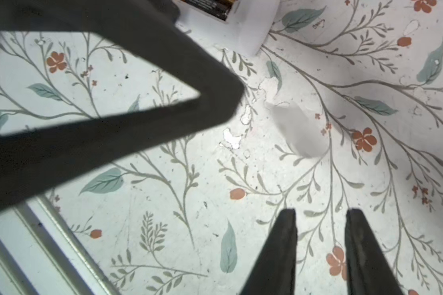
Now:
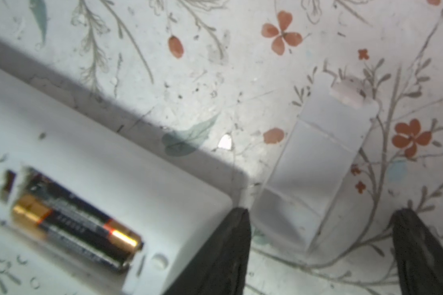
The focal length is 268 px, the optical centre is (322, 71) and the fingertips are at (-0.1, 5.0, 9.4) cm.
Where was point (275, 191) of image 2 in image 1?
[301, 3]
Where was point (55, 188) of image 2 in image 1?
out of view
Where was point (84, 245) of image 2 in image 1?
out of view
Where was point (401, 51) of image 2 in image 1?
out of view
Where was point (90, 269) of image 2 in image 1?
[208, 14]
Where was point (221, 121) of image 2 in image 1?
out of view
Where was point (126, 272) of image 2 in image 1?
[227, 14]
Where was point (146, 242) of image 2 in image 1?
out of view
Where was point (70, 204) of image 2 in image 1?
out of view
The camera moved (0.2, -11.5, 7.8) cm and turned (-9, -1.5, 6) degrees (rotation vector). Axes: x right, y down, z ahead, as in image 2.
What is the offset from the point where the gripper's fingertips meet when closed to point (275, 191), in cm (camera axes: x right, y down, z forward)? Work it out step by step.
Match in image 1: (301, 3)
Lens distortion: small
Without the rotation = (301, 3) rotated by (9, 1.5, -6) degrees = (297, -41)
Disparity in y = -41 - 191 = -232 px
Pixels from centre = -41 - 71 = -112 px
Depth = (focal length × move down - pixels from centre × move ahead) / disparity = (268 × (-11.5) - (-112) × 7.8) / (-232) = (-3082 - (-873.6)) / (-232) = -2208.4 / (-232) = 9.5 cm
Right of the camera ≈ -1.7 cm
Down from the camera ≈ 4.0 cm
From the fingertips = (right, down, depth) - fingertips = (-1.7, 4.0, 9.5) - (-0.1, 5.0, 9.4) = (-1.6, -1.0, 0.1) cm
Is that point where the fingertips would close? maybe
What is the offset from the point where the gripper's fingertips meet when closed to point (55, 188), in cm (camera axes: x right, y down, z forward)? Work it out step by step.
Match in image 1: out of view, so can't triangulate
Depth by eye ≈ 9.0 cm
Right of the camera ≈ -9.0 cm
Down from the camera ≈ 3.7 cm
From the fingertips = (right, down, depth) - fingertips = (-9.0, 3.7, 9.0) - (-0.1, 5.0, 9.4) = (-8.9, -1.3, -0.4) cm
Is that point where the fingertips would close? no
